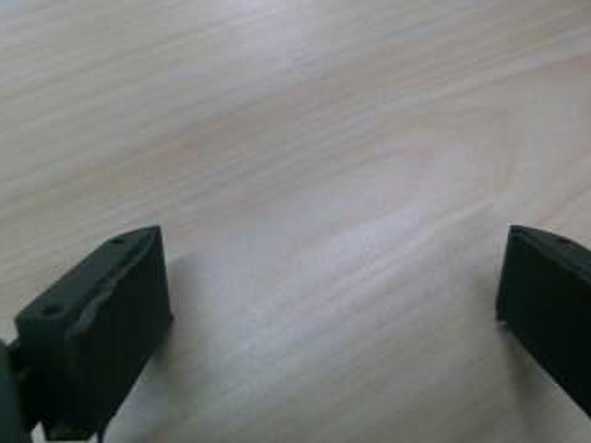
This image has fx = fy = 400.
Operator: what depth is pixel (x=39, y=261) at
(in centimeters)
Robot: 11 cm from the camera.
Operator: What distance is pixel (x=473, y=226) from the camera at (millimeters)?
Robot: 111 mm, roughly.
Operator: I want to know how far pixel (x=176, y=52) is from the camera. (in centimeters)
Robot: 14 cm or so.
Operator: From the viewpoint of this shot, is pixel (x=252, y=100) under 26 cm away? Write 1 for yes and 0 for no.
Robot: 1
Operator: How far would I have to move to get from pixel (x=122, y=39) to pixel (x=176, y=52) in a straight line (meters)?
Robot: About 0.02 m.
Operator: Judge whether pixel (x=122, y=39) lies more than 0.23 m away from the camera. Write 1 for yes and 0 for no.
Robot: 0
